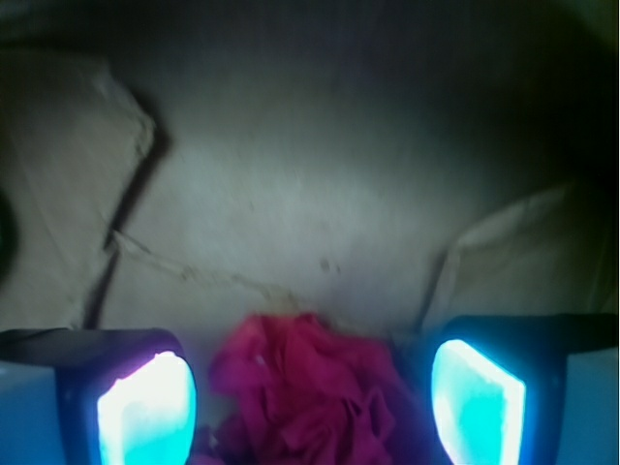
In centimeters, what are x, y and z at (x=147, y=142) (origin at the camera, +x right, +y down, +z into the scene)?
(-4.6, -2.9, 9.8)

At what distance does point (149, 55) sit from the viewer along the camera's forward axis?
0.104 m

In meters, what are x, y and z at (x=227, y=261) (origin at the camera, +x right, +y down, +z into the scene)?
(-0.022, 0.008, 0.104)

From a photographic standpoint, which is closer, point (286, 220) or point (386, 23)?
point (386, 23)

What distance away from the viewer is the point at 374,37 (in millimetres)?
86

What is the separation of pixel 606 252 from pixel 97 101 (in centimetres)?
17.0

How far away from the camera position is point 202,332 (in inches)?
4.08

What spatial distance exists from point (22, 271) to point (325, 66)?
0.409 ft

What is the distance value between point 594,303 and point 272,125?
117mm

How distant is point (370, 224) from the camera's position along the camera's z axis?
101 mm

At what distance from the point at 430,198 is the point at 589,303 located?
0.061m

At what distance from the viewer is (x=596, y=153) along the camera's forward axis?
0.087 metres

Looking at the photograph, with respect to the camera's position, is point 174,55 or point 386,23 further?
point 174,55

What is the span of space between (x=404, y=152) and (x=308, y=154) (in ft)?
0.099

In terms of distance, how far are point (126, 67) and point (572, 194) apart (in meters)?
0.149

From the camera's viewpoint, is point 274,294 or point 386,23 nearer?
point 386,23

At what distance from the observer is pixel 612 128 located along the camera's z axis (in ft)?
0.266

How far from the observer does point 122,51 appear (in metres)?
0.104

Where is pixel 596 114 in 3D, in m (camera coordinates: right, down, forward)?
(0.087, -0.035, 0.082)

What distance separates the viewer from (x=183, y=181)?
0.344ft

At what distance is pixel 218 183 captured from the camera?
104 millimetres
